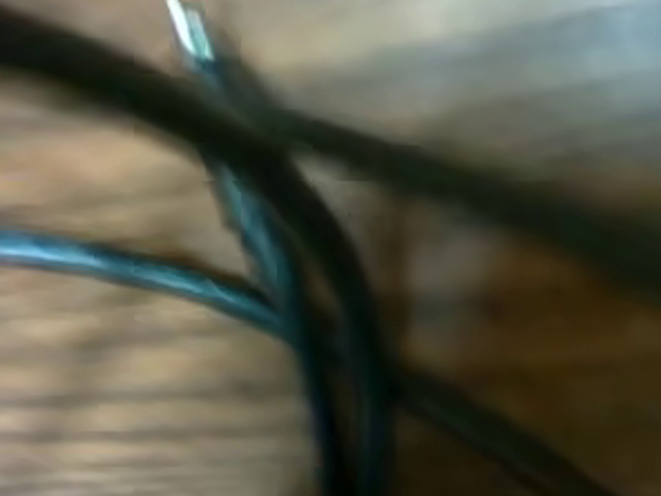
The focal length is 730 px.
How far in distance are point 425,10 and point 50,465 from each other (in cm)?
8.9

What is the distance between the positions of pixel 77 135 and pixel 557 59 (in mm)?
68

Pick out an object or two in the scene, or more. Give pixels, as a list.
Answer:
- cables [362,320]

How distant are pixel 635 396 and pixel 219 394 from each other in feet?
0.190

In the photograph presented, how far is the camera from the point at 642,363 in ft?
0.285

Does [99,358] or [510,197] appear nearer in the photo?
[510,197]

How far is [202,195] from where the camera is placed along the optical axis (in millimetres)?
104

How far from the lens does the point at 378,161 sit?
9.6 cm

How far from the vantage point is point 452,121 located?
3.63 inches

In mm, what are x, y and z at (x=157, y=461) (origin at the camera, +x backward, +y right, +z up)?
(-111, -26, -32)

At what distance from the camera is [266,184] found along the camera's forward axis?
101mm

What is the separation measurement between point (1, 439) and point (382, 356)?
2.58 inches

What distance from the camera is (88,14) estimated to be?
0.107 meters

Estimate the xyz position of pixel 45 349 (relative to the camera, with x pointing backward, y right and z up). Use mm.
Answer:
(-115, -43, -16)

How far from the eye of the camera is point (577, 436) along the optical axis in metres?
0.090

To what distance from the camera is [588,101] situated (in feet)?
0.284
